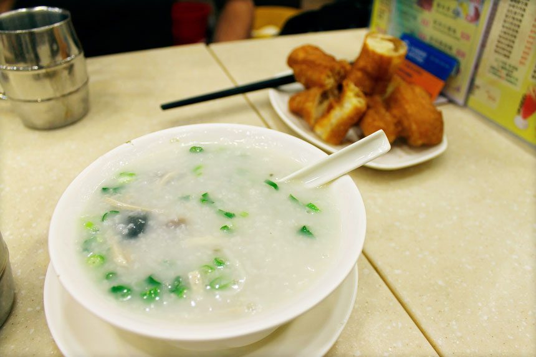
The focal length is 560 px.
the white oval plate located at column 128, row 344 range from camera: 28.9 centimeters.
the white bowl of congee located at column 205, row 236 range from camera: 30.3 centimeters.
the golden fried dough stick located at column 341, row 114 range from camera: 46.2 centimeters.
the black chopstick located at column 231, row 91 range from camera: 50.7 centimeters.
